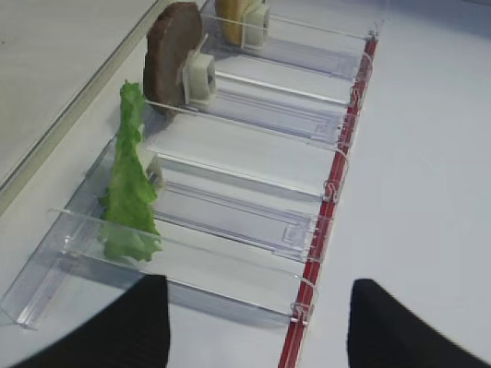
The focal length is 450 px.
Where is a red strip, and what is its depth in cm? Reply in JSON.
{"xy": [294, 337], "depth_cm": 28.9}
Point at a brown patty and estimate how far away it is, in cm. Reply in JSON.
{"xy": [175, 32], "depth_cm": 33.9}
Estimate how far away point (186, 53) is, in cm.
37.0
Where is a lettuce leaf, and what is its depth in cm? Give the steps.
Pixel: (130, 195)
Opposite edges: (122, 87), (131, 256)
Apparent size = sqrt((131 - 122)^2 + (256 - 87)^2) = 169 px
Actual size ≈ 10.8 cm
Depth = focal length * actual size / apparent size = 450 * 10.8 / 169 = 28.8 cm
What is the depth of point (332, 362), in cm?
28.1
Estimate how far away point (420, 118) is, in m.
0.421
